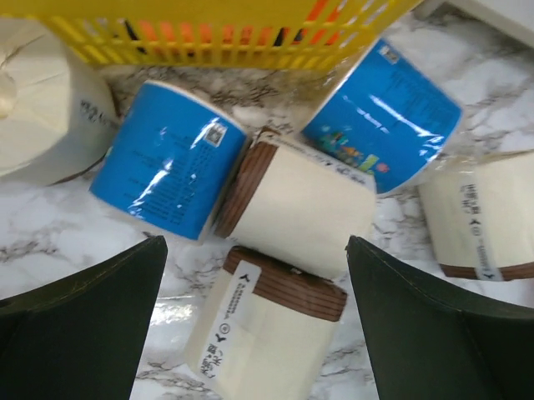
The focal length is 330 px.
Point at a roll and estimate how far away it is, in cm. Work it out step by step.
Pixel: (295, 204)
Endpoints: (236, 179), (368, 234)
Size in pixels = √((368 − 236)² + (234 − 179)²) = 143 px
Actual size ≈ 11.1 cm
Depth = focal length × actual size ÷ size in pixels = 330 × 11.1 ÷ 143 = 25.6 cm
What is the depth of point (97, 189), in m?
0.25
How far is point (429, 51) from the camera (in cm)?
38.5
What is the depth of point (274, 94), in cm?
36.0
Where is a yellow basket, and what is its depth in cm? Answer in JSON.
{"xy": [227, 37], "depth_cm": 28.0}
